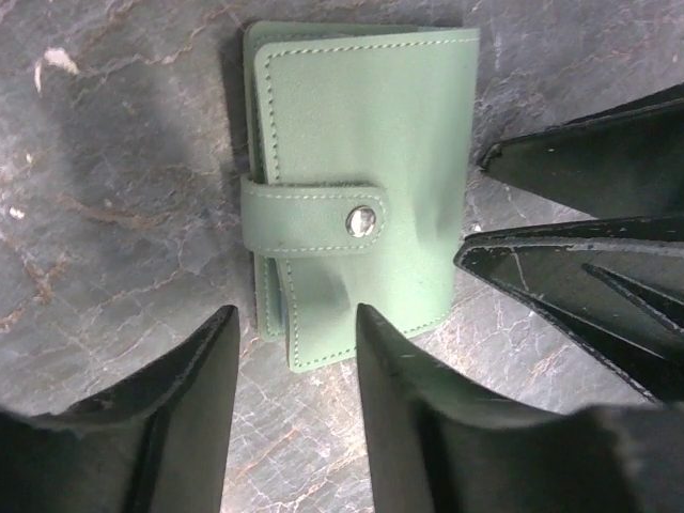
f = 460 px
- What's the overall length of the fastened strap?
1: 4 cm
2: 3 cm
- 1
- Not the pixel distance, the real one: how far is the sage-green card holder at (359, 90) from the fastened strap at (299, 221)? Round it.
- 4 cm
